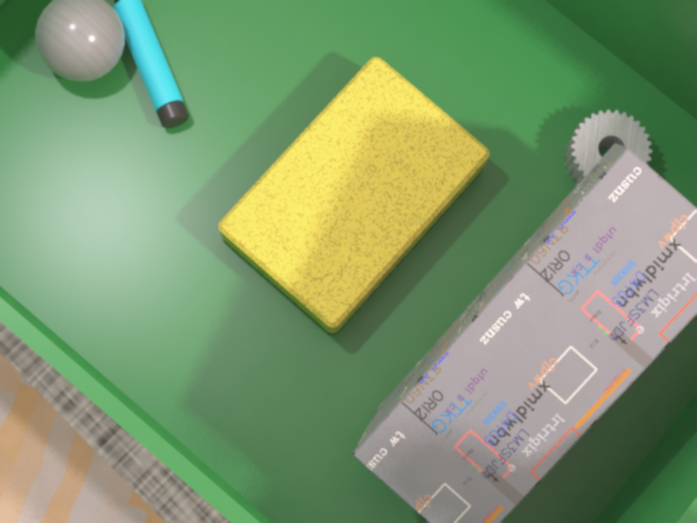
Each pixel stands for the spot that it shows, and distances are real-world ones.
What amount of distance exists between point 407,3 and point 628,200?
8.38 inches

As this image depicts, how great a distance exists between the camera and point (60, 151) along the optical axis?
69.3cm

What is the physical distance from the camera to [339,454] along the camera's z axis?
0.666 meters

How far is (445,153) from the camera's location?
665 mm

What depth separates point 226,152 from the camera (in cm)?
69.4

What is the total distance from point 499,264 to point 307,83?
0.433ft

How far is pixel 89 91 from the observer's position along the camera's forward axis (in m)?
0.699

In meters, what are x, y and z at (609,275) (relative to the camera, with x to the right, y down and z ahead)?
(0.102, 0.006, 0.548)

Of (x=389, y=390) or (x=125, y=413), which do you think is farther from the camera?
(x=389, y=390)

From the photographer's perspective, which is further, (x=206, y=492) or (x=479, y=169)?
(x=479, y=169)

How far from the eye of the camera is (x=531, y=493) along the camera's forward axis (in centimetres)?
66.3

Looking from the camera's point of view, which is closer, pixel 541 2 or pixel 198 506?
pixel 198 506

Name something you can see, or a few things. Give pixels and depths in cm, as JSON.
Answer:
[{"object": "sponge", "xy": [354, 195], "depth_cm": 66.0}]

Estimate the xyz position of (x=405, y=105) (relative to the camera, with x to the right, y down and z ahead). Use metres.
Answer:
(0.027, -0.074, 0.669)

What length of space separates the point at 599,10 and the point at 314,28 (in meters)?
0.142

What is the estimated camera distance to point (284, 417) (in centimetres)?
66.9

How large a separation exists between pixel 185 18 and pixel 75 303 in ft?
0.506

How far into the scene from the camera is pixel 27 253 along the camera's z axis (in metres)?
0.682
